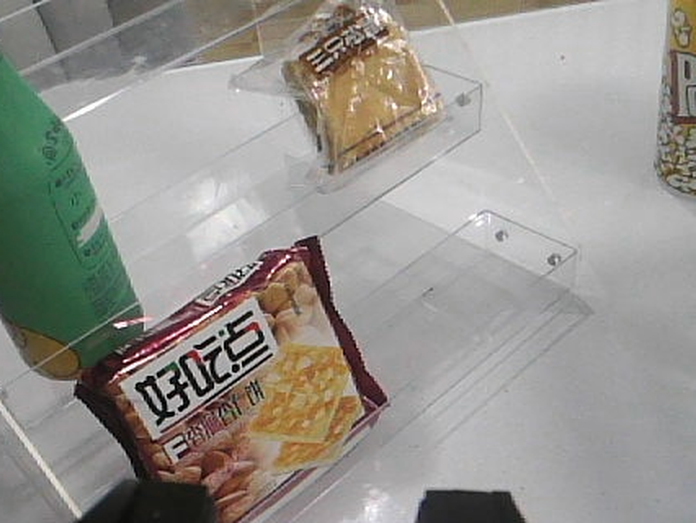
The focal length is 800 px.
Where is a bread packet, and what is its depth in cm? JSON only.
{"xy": [249, 391], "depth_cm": 41.0}
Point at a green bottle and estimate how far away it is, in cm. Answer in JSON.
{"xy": [10, 188], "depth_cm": 33.5}
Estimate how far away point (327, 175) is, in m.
0.472
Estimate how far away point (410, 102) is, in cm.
48.5
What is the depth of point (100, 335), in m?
0.396
